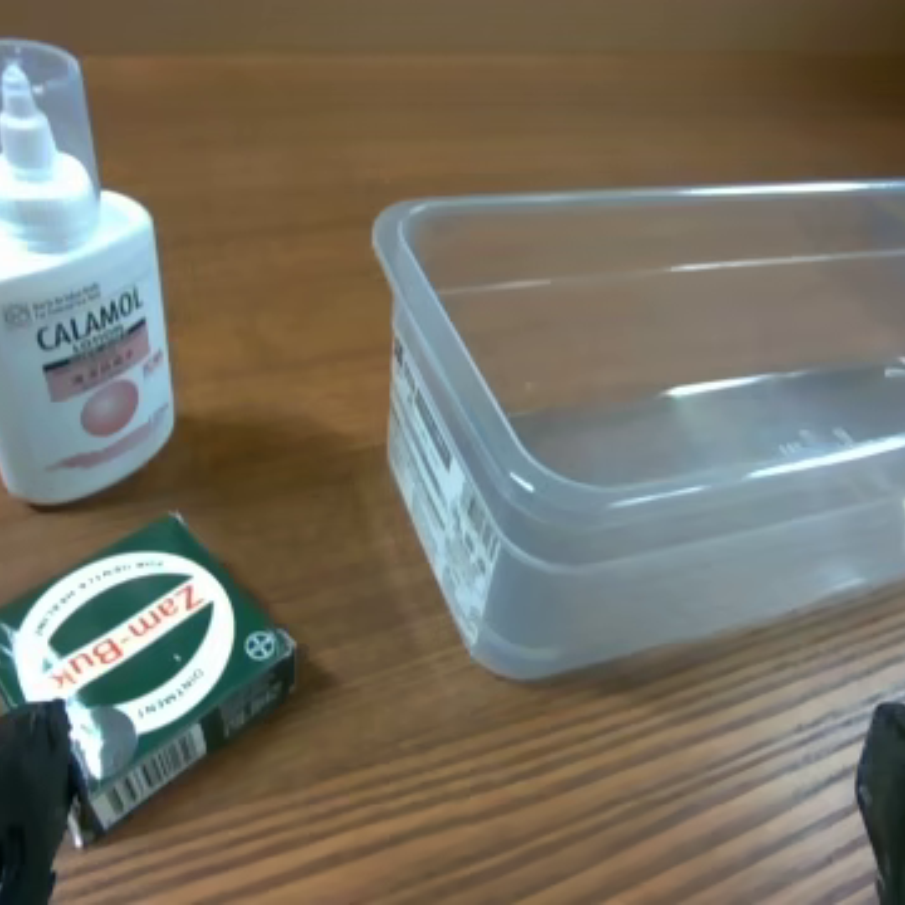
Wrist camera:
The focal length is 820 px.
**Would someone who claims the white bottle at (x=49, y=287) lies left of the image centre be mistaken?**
No.

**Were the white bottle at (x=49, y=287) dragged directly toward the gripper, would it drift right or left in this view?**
Right.

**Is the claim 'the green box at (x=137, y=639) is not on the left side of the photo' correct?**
No.

